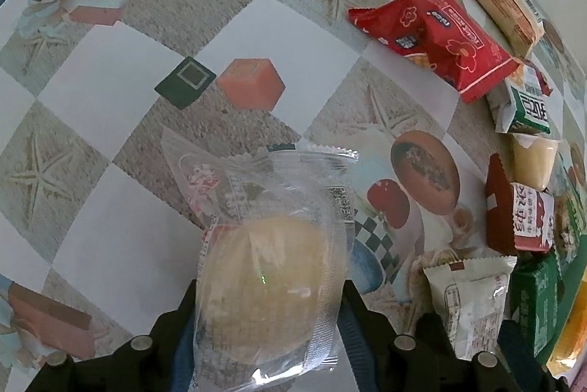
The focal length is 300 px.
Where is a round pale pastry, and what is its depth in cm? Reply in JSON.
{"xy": [265, 270], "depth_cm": 9.9}
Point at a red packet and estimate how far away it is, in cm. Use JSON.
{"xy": [521, 214], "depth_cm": 12.5}
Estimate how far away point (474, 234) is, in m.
0.147
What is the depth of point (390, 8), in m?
0.120
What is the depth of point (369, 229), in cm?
13.7
